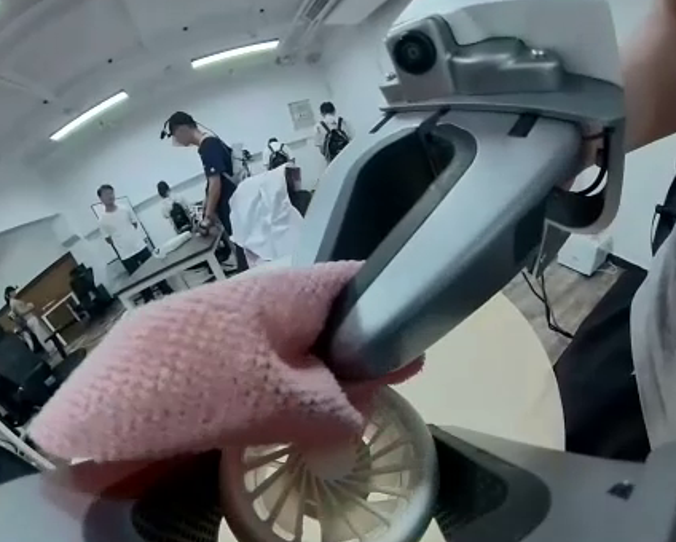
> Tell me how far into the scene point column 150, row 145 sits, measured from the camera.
134.5 inches
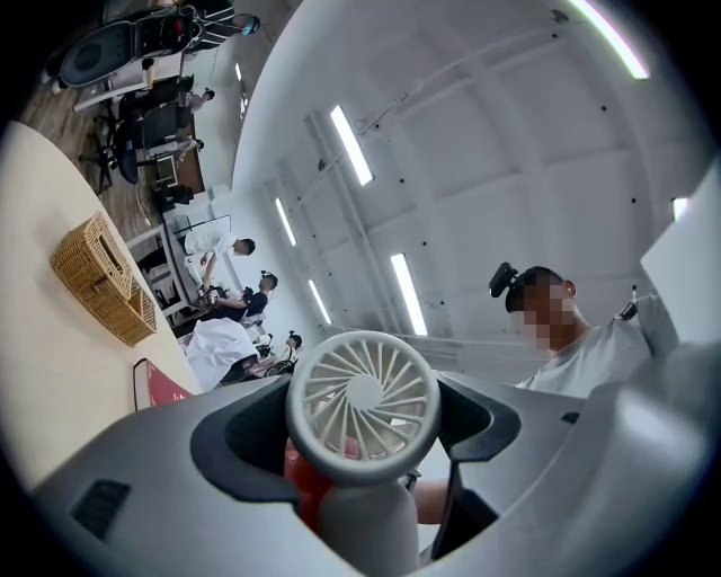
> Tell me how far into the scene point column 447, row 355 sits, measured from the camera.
115.9 inches
